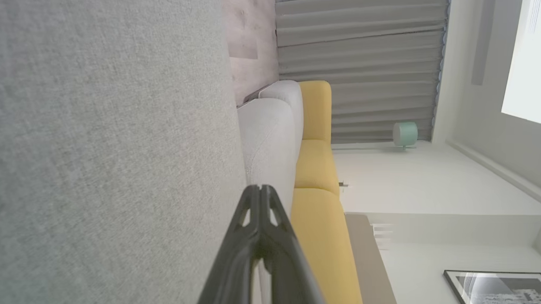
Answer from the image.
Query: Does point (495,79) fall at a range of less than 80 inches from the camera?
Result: Nope.
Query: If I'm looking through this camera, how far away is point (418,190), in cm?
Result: 223.2 centimetres.
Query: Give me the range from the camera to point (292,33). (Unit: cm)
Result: 337.7 centimetres.
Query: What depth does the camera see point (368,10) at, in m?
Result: 3.200 metres.
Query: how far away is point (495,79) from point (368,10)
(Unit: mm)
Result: 1572 millimetres.
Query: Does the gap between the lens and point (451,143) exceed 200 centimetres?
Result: Yep.
